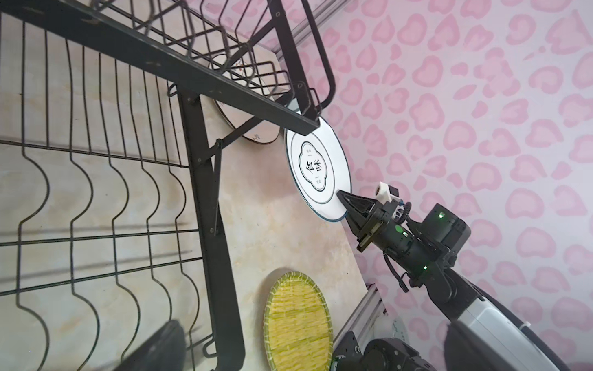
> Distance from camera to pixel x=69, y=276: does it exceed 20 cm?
yes
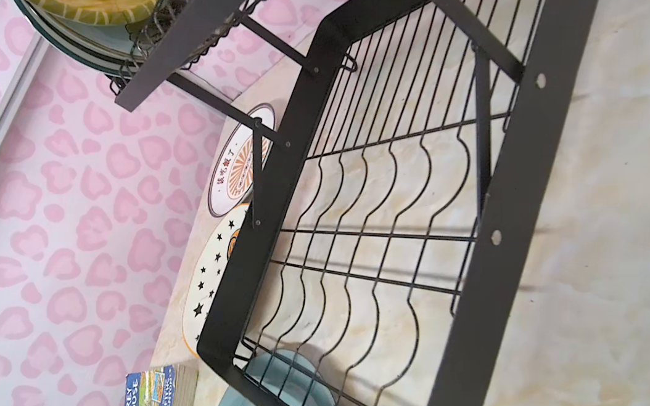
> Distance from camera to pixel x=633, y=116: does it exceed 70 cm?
no
